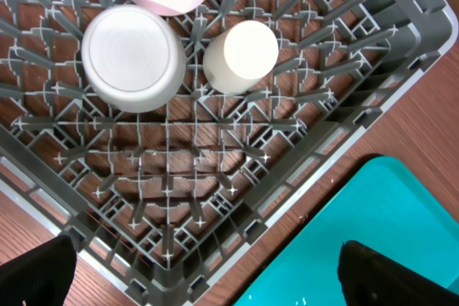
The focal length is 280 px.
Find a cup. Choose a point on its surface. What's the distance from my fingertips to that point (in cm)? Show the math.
Where the fingertips would meet: pixel (205, 251), depth ≈ 9.5 cm
Cup: pixel (133, 52), depth ≈ 28.0 cm
Forward = object depth − fingertip depth = 28.0 − 9.5 = 18.5 cm
Right of the fingertips ≈ -7.5 cm
Down from the fingertips ≈ -13.7 cm
Total distance = √(forward² + right² + down²) = √(18.5² + (-7.5)² + (-13.7)²) = 24.2 cm
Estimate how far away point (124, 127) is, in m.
0.375
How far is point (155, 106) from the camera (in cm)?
32.3
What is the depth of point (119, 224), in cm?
38.4
